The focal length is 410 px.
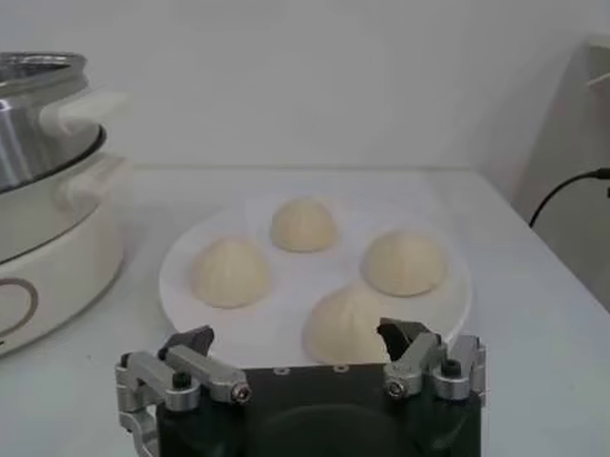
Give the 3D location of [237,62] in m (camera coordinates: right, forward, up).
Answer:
(-0.107, 0.645, 0.262)

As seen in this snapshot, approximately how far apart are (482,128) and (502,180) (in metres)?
0.109

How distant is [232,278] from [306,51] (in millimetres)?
398

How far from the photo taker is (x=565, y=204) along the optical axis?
0.726 metres

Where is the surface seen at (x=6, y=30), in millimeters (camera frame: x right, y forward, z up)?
(-474, 616, 315)

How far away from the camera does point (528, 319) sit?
0.406m

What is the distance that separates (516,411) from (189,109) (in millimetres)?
616

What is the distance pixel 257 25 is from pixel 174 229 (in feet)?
1.089

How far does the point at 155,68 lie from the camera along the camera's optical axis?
650mm

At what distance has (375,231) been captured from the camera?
54.4 centimetres

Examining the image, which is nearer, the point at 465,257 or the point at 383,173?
the point at 465,257

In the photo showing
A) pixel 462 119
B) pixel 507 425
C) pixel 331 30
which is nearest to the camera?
pixel 507 425

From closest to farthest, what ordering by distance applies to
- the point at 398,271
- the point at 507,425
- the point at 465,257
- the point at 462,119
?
1. the point at 507,425
2. the point at 398,271
3. the point at 465,257
4. the point at 462,119

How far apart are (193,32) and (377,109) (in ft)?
1.032

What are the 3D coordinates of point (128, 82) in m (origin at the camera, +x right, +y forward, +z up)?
(-0.294, 0.663, 0.243)

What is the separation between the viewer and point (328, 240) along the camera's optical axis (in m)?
0.516

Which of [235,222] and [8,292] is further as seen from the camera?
[235,222]

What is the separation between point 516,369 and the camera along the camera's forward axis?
0.350 meters

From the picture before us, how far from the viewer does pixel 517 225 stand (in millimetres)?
574

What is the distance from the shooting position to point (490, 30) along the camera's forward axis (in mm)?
617

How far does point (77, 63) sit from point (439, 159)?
0.572m

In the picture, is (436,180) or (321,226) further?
(436,180)

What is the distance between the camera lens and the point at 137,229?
1.792ft
